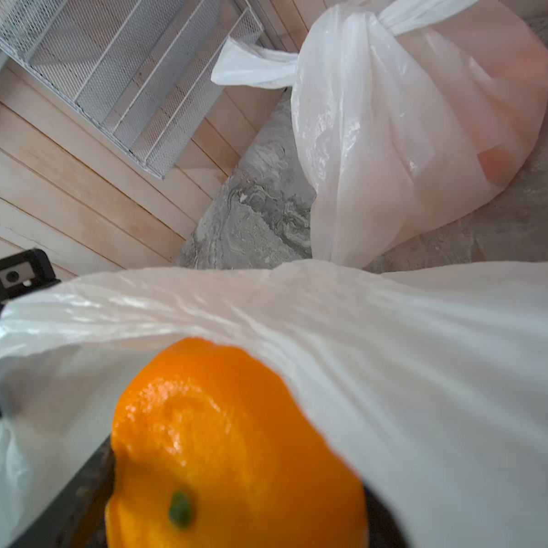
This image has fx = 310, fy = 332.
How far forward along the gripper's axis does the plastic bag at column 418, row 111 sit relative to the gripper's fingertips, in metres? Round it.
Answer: 0.19
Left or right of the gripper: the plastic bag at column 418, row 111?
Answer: right
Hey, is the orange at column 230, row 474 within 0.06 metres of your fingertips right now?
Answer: yes
